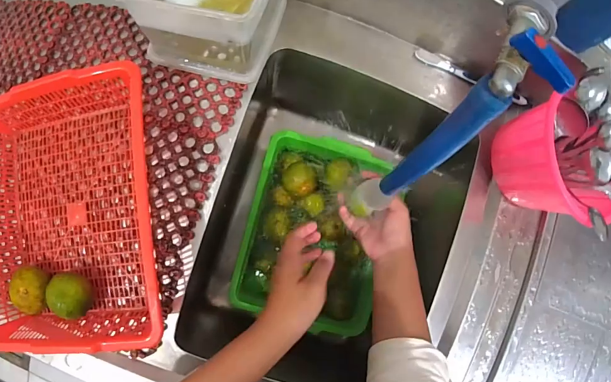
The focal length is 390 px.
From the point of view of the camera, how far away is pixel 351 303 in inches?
25.73

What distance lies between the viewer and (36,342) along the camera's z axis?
323 millimetres

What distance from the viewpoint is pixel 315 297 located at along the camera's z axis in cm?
35.9

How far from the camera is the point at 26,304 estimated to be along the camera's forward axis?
353 mm

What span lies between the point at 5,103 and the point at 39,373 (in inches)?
59.26

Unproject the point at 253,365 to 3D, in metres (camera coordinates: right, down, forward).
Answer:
(-0.046, 0.156, 0.318)

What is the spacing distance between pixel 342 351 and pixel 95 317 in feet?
1.522

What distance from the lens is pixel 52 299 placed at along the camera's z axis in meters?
0.351

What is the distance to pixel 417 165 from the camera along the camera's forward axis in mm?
273

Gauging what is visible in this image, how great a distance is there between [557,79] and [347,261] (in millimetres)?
563

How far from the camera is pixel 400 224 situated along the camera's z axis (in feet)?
1.605

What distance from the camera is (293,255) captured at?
39.4 centimetres

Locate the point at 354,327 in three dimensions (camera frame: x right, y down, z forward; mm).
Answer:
(90, 238, 646)

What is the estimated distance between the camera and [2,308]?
35.2 cm

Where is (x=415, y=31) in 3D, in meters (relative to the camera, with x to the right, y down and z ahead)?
(0.148, -0.216, 0.469)

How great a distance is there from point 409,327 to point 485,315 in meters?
0.131
